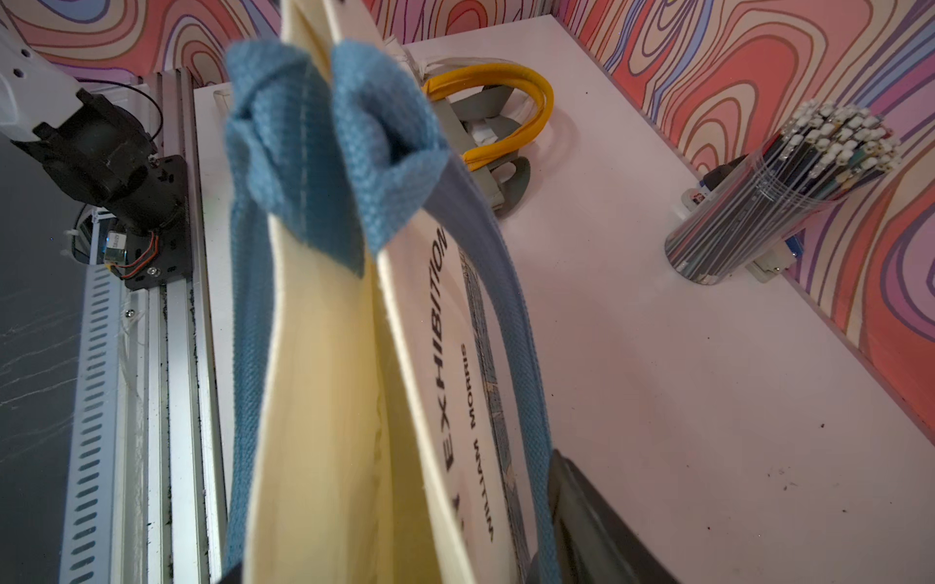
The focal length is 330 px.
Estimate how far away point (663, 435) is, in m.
0.345
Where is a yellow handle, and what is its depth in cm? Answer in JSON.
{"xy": [498, 74], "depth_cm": 50.1}
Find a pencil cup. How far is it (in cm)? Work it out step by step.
Pixel: (751, 211)
Endpoints: (719, 185), (765, 250)
Size in the image = sqrt((765 - 719)^2 + (250 - 185)^2) = 80 px
Physical size: about 8.3 cm
Distance from the camera = focal length * physical size / size in the image = 330 * 8.3 / 80 = 34.2 cm
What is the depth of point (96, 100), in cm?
32.1
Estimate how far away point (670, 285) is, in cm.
42.3
